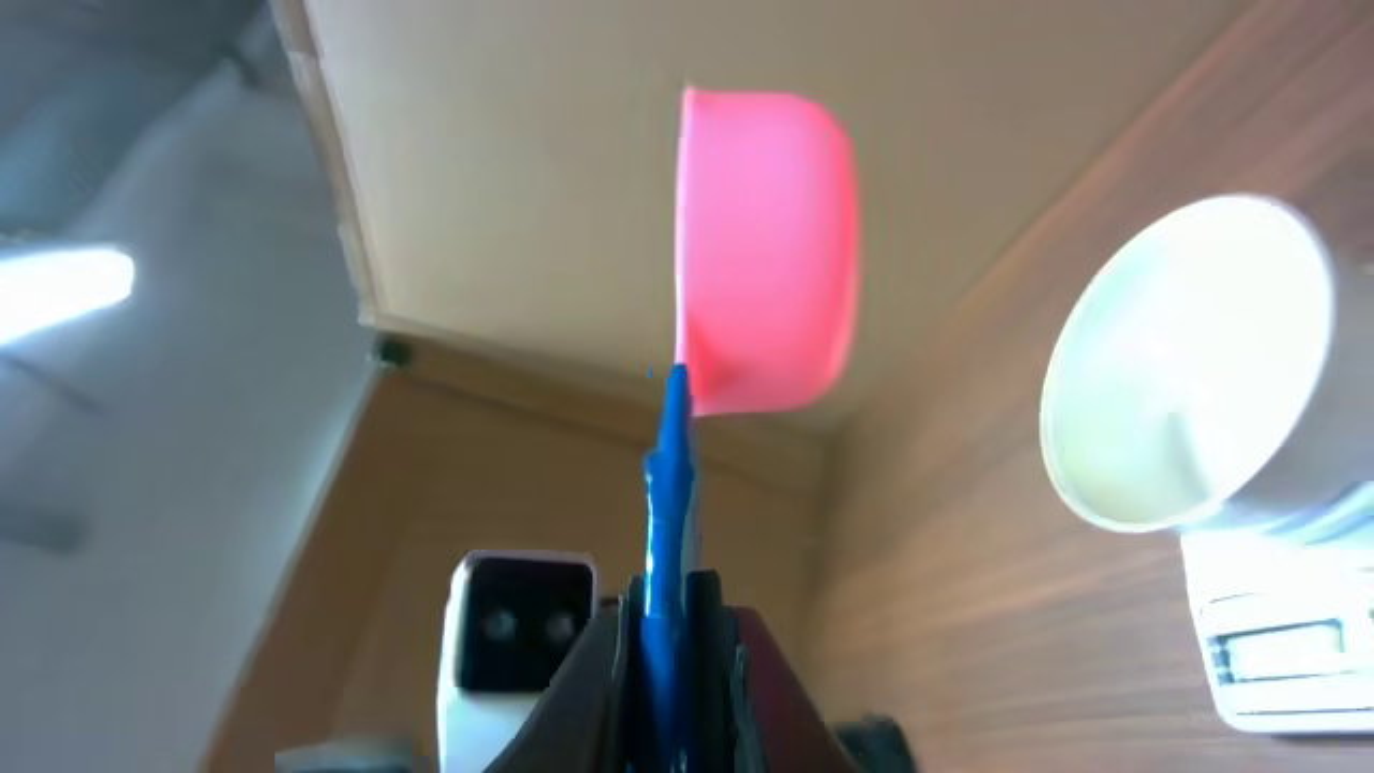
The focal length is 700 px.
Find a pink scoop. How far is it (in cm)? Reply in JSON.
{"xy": [765, 159], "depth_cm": 12.6}
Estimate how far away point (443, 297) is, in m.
1.066
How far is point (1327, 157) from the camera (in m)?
0.395
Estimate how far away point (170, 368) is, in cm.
206.9
